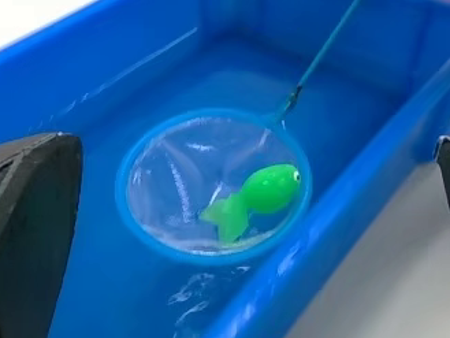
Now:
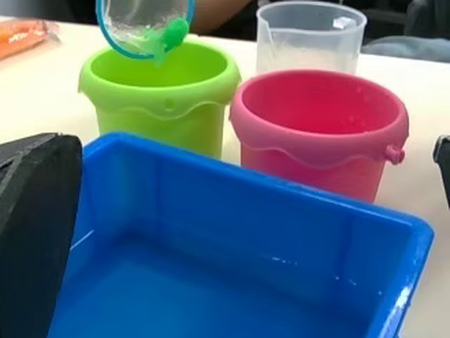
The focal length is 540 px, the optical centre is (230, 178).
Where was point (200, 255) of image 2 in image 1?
[294, 51]
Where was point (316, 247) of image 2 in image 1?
[396, 41]
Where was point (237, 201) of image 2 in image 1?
out of view
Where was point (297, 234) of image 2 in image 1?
[380, 29]
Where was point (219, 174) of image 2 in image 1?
out of view
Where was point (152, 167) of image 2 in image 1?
out of view
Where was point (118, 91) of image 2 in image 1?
out of view
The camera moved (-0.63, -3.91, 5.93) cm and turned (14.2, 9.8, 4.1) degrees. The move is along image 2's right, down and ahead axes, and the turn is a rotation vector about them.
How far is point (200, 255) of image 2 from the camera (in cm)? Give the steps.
Match in image 1: (294, 51)
Lens distortion: small
Corrected for the turn = (294, 51) rotated by (-14.2, -9.8, -4.1) degrees = (196, 187)
Parallax in y = 187 − 255 = -68 px
Pixels from centre = 187 − 178 = 9 px
Depth = (focal length × move down − pixels from centre × move ahead) / parallax = (540 × (-3.91) − 9 × 5.93) / (-68) = (-2111.4 − 53.37) / (-68) = -2164.77 / (-68) = 31.8 cm
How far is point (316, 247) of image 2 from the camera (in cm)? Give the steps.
Match in image 1: (396, 41)
Lens distortion: small
Corrected for the turn = (396, 41) rotated by (-14.2, -9.8, -4.1) degrees = (290, 173)
Parallax in y = 173 − 247 = -74 px
Pixels from centre = 173 − 178 = -5 px
Depth = (focal length × move down − pixels from centre × move ahead) / parallax = (540 × (-3.91) − (-5) × 5.93) / (-74) = (-2111.4 − (-29.65)) / (-74) = -2081.75 / (-74) = 28.1 cm
